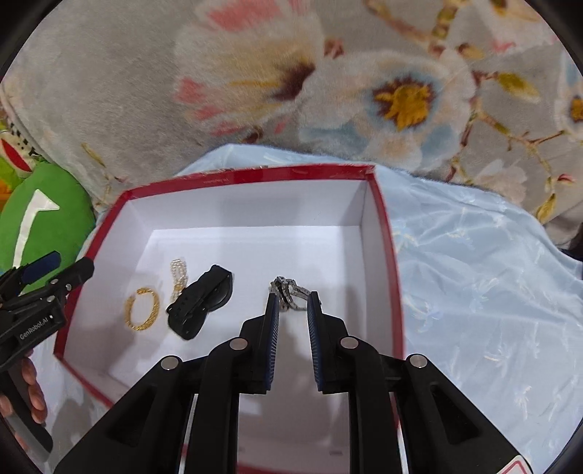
how far is the spot at pixel (271,186) from the spot at pixel (457,223) in real life
(Unit: mm) Just the number. 229
between the spot at pixel (166,82) and the spot at pixel (445,131) which is further from camera spot at pixel (445,131)
How far back from the lens is the spot at pixel (426,360)? (Unit: mm) Just the number. 64
Report the point-to-point distance between the spot at pixel (166,82) and the spot at pixel (331,127). (Unit: mm) Just the number. 205
Give an estimate of the distance between the spot at pixel (431,210) and the spot at pixel (426,360). (Unit: mm) Just the number. 222
Estimate how far from the lens the spot at pixel (457,223) is. (Unit: mm) Just the number. 226
